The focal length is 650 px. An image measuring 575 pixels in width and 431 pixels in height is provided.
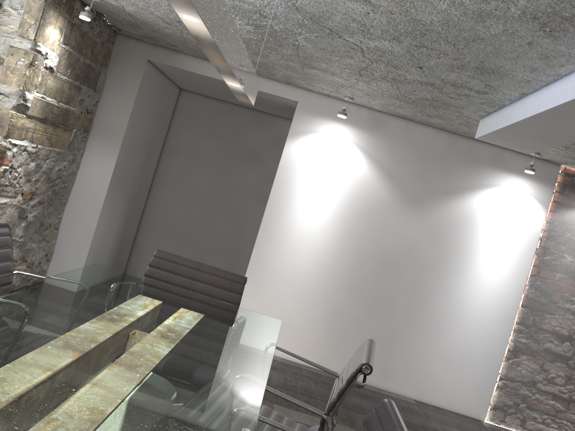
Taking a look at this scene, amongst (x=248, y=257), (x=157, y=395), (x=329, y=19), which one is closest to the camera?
(x=157, y=395)

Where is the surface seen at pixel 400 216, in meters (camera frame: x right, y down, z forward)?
(0.91, 0.01, 5.30)

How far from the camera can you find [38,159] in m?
4.56

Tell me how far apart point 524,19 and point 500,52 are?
474 mm

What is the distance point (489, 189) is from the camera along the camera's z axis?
208 inches

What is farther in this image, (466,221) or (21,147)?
(466,221)

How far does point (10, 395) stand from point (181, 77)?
4828mm

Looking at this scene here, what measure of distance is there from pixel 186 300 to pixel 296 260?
8.35 feet

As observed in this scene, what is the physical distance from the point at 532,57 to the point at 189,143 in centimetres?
443

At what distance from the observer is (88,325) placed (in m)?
2.03

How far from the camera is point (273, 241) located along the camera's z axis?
17.5ft

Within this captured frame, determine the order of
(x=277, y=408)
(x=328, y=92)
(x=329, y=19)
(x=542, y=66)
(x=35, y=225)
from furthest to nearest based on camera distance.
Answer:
(x=328, y=92) > (x=35, y=225) > (x=277, y=408) > (x=329, y=19) > (x=542, y=66)

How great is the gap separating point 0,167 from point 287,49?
6.33 feet

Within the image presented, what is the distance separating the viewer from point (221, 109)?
671 cm

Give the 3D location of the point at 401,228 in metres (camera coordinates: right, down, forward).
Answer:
(0.93, 0.10, 5.30)

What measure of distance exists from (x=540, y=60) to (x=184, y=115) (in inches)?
177

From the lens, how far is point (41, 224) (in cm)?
501

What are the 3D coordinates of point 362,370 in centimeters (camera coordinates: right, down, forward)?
(24, 49, 208)

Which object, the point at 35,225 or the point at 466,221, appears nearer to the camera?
the point at 35,225

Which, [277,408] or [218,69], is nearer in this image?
[218,69]

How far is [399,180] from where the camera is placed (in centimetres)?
529

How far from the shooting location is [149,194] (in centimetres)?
675

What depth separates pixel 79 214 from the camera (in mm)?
5399
